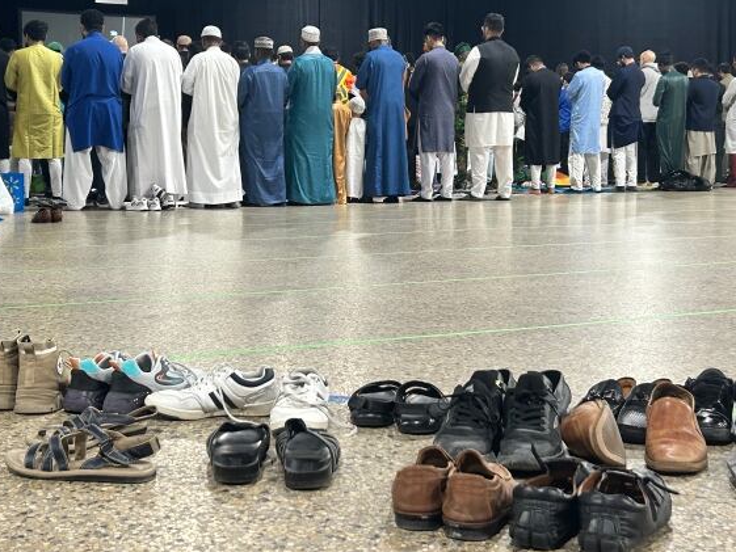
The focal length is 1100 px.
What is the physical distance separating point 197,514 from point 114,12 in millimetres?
20644

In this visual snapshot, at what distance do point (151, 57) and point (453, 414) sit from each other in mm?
8459

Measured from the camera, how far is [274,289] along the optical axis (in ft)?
14.1

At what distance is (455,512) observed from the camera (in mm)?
1683

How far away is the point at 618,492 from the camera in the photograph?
1.72m

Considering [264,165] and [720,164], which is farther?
[720,164]

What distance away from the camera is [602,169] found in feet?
44.9

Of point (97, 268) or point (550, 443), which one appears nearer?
point (550, 443)

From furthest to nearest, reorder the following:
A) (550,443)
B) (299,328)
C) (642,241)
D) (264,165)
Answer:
(264,165), (642,241), (299,328), (550,443)

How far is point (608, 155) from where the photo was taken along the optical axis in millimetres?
14084

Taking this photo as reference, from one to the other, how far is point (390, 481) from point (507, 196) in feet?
30.5

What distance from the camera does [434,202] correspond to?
10.9m

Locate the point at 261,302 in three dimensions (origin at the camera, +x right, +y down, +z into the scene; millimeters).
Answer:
(-383, 95, 3937)

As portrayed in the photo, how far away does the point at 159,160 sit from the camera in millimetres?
10042

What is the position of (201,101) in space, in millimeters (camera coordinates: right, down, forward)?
(-1570, -1644, 10250)

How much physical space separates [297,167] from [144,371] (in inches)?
328

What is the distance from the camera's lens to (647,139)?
47.8 feet

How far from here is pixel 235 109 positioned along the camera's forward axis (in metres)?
10.4

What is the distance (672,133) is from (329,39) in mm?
9502

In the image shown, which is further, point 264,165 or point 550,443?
point 264,165

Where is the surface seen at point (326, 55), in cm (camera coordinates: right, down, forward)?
(-43, -226, 1118)

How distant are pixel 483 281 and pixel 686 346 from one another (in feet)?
4.98

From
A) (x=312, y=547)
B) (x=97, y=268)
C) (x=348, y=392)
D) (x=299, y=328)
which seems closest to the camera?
(x=312, y=547)
